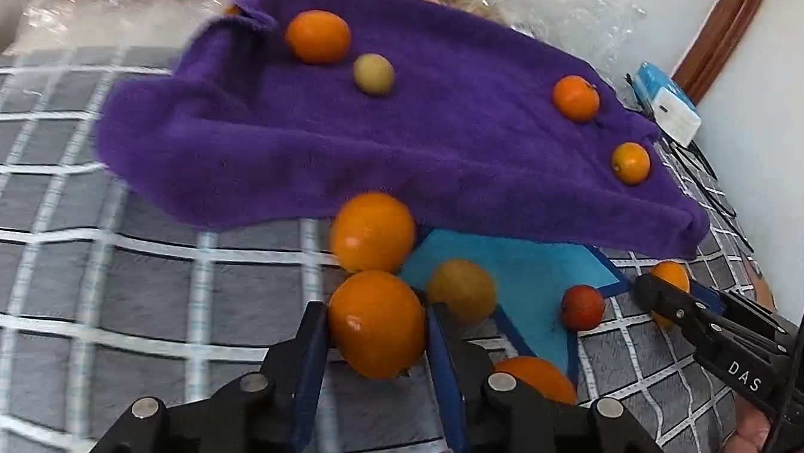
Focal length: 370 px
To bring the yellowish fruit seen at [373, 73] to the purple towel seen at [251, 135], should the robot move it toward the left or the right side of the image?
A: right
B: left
B
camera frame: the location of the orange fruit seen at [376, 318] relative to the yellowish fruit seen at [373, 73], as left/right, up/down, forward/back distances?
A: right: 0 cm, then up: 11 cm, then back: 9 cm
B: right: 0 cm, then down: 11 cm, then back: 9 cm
B
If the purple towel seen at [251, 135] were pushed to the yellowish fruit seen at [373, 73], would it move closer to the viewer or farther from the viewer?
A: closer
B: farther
B
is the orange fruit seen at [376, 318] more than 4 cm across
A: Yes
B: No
B
